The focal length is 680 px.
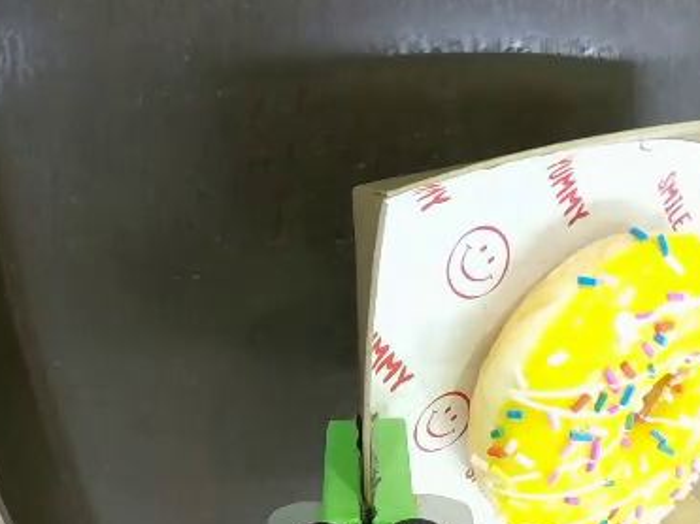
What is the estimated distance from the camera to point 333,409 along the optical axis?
0.23 m

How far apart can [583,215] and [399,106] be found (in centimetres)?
7.0

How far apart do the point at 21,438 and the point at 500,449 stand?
164 millimetres

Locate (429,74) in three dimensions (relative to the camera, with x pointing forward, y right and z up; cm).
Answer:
(19.0, 2.2, 5.4)

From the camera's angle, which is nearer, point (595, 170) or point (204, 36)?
point (595, 170)

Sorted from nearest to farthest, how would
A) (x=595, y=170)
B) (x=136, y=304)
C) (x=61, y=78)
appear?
(x=595, y=170)
(x=61, y=78)
(x=136, y=304)

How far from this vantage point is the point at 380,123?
19.5 centimetres

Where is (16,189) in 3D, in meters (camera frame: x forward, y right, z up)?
(0.190, -0.101, 0.021)

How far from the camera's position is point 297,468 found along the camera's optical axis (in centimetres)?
24.2

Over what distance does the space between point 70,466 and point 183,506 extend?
0.04 meters

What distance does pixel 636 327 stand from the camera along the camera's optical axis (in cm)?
14.5

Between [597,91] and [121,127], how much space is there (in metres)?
0.14

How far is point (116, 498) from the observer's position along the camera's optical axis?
0.790 ft

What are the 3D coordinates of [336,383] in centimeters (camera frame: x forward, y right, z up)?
(22.8, -0.5, -4.1)

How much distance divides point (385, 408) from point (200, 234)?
0.275ft

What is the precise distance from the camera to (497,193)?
0.14 m

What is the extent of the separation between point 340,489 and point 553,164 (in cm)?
7.8

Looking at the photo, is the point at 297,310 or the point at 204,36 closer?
the point at 204,36

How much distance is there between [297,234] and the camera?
8.10 inches

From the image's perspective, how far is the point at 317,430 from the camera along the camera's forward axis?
0.770ft

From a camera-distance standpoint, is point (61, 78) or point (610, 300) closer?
point (610, 300)

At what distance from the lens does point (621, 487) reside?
6.47 inches

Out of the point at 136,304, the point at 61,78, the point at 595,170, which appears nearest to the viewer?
the point at 595,170
